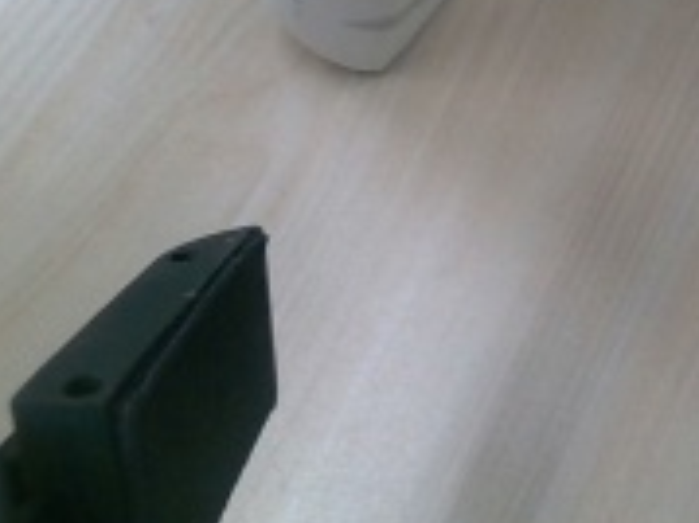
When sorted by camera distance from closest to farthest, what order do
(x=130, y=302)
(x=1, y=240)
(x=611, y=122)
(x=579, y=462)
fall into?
(x=130, y=302), (x=579, y=462), (x=611, y=122), (x=1, y=240)

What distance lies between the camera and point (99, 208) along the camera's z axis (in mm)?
205

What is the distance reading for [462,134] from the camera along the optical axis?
0.631ft

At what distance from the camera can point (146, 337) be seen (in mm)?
79

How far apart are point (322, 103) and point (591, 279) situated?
0.076 meters

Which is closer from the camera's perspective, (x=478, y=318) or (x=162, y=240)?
(x=478, y=318)

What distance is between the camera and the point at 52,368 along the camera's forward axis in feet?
0.248

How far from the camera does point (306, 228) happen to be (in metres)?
0.193

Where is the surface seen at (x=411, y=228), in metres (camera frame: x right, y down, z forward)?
(0.014, -0.007, 0.187)

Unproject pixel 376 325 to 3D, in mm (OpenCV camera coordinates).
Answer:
(6, 13, 182)

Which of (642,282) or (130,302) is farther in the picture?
(642,282)

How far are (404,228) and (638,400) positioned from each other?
0.062 meters

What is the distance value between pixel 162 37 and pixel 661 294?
136 millimetres

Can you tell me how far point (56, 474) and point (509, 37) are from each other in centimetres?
15.7

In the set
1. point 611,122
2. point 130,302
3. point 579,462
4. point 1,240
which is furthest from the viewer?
point 1,240

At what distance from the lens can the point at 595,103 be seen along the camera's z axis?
7.41 inches

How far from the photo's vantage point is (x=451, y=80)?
0.649ft

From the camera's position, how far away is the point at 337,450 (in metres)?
0.175

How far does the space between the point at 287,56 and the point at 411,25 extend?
0.035 m

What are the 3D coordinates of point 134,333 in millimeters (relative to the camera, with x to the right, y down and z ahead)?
(-19, 6, 80)

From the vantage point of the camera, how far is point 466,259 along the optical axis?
0.182 meters

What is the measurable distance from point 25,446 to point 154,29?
0.545 ft

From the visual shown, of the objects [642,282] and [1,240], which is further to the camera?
[1,240]
